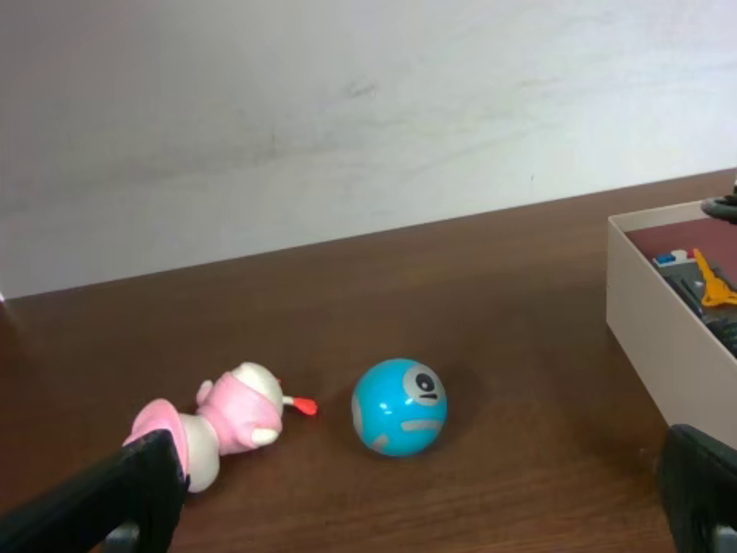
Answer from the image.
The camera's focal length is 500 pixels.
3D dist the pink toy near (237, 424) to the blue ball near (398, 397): 4.5 inches
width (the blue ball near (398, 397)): 2.2 inches
